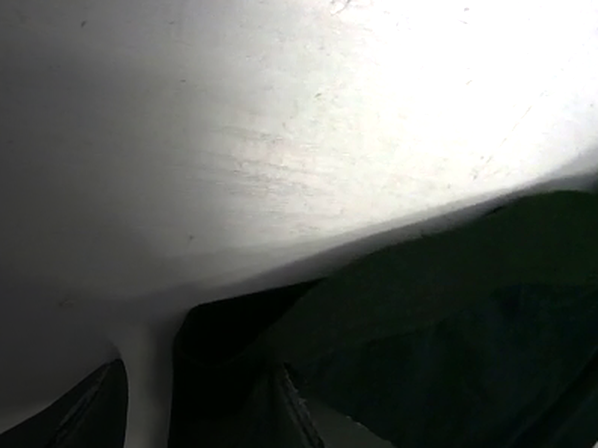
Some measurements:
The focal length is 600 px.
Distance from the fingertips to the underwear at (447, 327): 100 mm.
